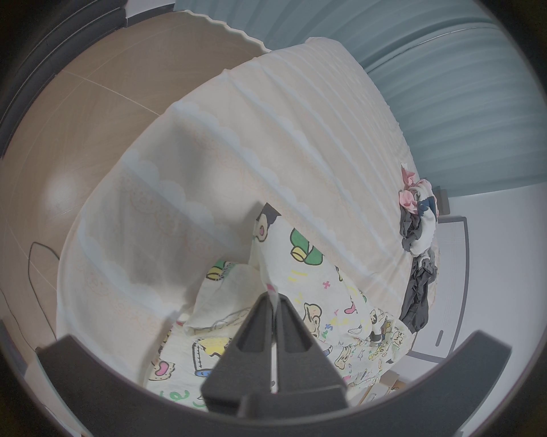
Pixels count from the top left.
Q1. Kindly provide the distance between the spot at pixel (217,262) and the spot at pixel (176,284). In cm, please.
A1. 3.8 centimeters

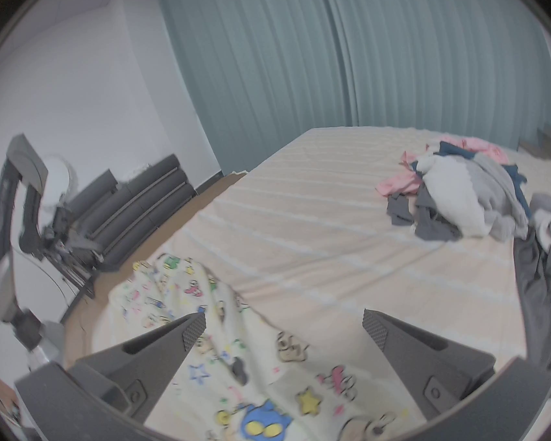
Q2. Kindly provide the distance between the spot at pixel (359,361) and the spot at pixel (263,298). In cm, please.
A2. 15.4 centimeters

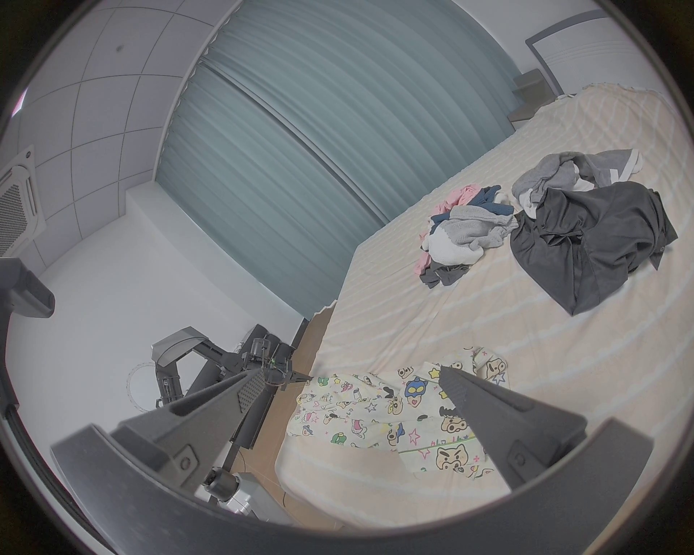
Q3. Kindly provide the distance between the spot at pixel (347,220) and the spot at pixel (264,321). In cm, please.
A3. 149.2 centimeters

